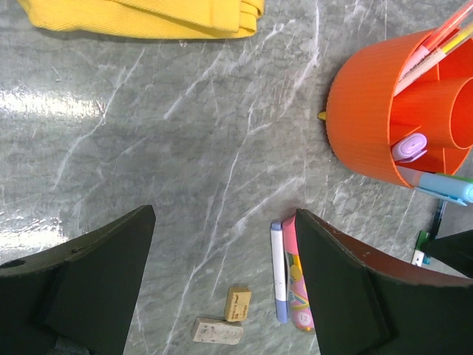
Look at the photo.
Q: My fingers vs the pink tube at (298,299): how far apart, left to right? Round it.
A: 7 centimeters to the right.
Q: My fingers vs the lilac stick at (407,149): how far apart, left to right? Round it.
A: 14 centimeters to the right.
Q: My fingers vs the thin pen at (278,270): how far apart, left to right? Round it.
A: 5 centimeters to the right.
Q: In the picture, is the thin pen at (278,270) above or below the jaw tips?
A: Below.
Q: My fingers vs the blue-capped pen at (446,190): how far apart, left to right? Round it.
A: 18 centimeters to the right.
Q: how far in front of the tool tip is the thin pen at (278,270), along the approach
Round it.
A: 5 centimeters.
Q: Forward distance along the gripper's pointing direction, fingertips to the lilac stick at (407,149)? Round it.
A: 8 centimeters.
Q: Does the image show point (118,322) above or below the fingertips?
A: Below.
